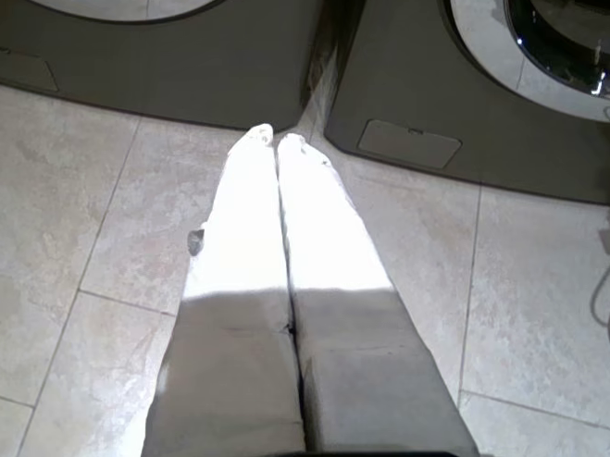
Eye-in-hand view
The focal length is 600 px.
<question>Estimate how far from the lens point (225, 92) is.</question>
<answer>105.6 cm</answer>
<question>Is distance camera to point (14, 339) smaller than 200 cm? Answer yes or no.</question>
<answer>yes</answer>
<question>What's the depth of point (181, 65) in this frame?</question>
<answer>98.8 cm</answer>
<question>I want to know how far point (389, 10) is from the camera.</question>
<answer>81.5 cm</answer>
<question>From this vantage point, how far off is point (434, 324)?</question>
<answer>109.6 cm</answer>
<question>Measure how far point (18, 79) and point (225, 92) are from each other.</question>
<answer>42.0 cm</answer>
